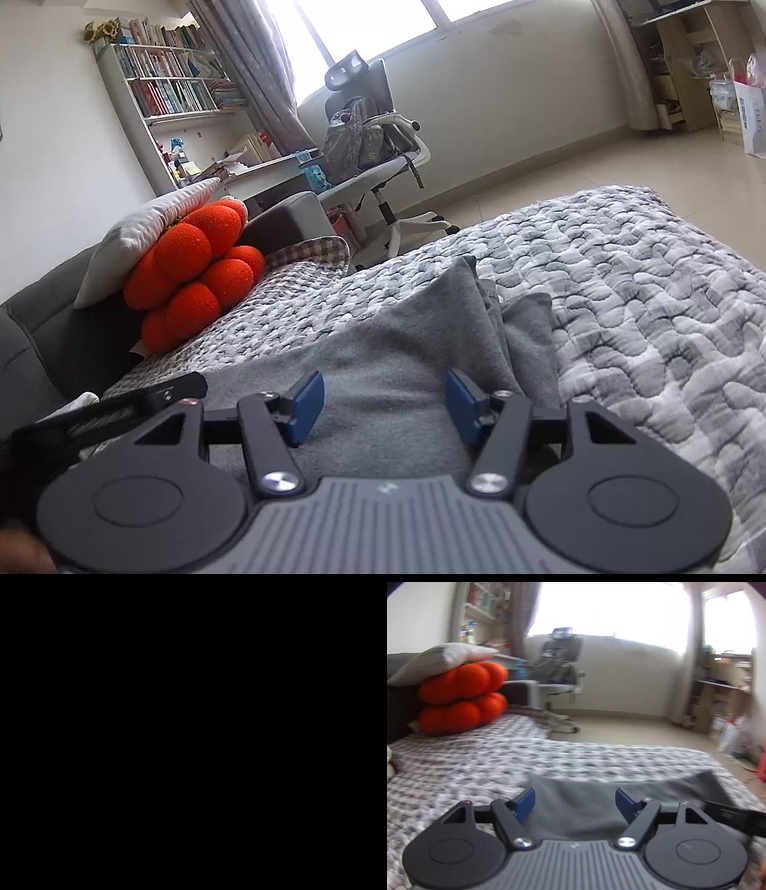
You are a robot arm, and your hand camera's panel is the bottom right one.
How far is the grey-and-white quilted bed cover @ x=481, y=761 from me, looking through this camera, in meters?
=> 0.302 m
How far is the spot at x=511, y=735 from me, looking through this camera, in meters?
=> 0.534 m
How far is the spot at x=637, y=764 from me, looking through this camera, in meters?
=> 0.326 m
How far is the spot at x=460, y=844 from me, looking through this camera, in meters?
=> 0.051 m
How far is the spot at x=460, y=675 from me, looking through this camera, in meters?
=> 0.454 m
